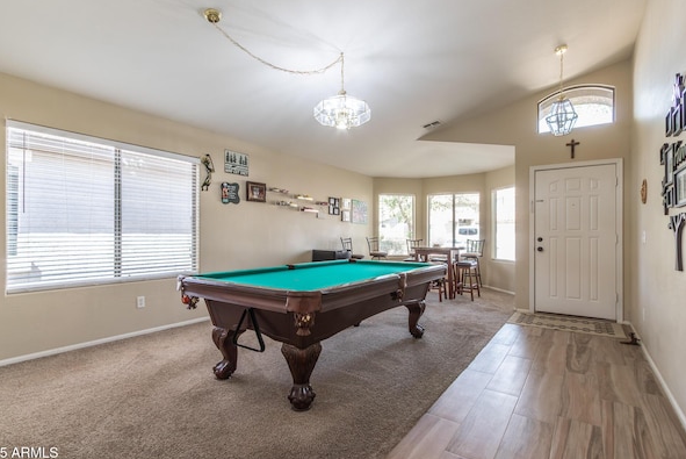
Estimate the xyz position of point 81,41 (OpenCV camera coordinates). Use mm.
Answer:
(-2031, -1463, 2608)

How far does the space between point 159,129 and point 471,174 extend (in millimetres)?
5880

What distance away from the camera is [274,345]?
3282 millimetres

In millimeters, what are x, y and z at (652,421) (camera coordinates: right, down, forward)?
(1863, 1151, 1999)

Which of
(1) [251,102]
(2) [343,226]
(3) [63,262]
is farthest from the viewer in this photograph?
(2) [343,226]

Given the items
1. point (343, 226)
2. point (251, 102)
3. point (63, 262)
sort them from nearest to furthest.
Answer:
point (63, 262)
point (251, 102)
point (343, 226)

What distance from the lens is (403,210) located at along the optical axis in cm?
779

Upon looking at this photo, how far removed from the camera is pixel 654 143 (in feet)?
9.72

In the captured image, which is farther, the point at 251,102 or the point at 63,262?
the point at 251,102

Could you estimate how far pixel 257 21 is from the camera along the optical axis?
2680 millimetres

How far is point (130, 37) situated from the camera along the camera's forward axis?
2644mm

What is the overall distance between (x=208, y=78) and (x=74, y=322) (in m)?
2.68

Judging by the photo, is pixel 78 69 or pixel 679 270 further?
pixel 78 69

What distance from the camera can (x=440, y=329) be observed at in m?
3.83

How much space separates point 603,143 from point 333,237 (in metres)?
4.33

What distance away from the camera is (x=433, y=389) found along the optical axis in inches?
94.2

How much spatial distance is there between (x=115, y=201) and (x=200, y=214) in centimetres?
91

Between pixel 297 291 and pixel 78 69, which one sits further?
pixel 78 69

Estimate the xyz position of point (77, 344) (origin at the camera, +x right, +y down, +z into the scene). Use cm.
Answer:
(-254, 110, 322)

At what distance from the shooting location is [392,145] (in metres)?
5.84

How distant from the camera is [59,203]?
316 cm

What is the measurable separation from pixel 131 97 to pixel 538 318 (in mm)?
5365

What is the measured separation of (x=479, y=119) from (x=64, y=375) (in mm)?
5746
